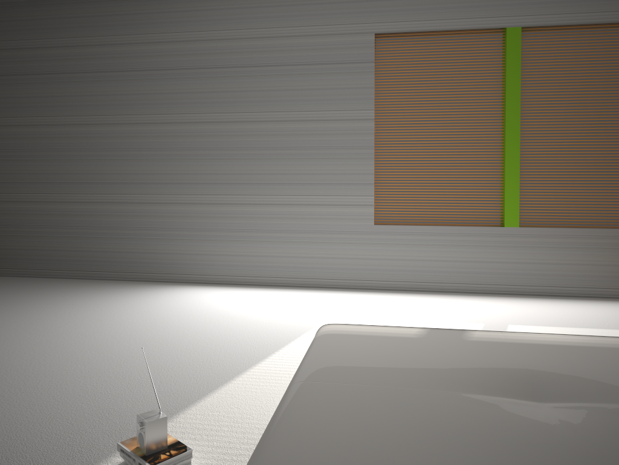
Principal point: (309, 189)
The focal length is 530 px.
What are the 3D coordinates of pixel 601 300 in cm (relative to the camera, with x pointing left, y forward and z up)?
(-273, 500, -104)

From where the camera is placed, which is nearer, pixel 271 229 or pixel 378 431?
pixel 378 431

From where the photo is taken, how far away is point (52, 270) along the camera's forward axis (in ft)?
19.9

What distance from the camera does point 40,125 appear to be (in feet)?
19.8

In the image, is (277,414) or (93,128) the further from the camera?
(93,128)

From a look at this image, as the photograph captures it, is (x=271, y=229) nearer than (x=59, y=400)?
No

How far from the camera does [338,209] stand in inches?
217

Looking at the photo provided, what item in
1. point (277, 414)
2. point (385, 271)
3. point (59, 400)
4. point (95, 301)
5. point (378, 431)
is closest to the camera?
point (378, 431)

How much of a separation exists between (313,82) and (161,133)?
1.75m

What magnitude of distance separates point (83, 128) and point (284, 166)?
233 cm

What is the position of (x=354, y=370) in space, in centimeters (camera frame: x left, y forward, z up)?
(-15, 183, -62)

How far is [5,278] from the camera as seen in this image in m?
6.06

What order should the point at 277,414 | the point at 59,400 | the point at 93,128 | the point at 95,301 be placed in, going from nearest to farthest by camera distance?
the point at 277,414
the point at 59,400
the point at 95,301
the point at 93,128

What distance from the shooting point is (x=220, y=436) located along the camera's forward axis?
7.96 ft

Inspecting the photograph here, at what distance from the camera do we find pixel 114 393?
290 cm

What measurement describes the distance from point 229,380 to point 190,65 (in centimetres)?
368

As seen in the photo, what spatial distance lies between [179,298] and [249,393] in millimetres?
2406

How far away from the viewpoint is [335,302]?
4.94m

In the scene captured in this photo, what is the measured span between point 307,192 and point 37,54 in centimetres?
346

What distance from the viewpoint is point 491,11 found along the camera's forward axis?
17.0 ft

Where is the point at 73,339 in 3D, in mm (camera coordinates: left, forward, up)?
(1697, 3843, -1075)

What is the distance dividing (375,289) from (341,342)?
134 inches

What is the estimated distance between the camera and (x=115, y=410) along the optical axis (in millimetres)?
2686
